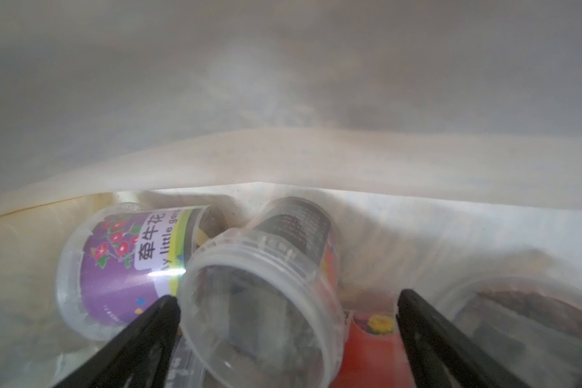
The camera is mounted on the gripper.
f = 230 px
[INFO] end effector tip to the purple-labelled jar seen at (117, 262) distance (cm): 11.4
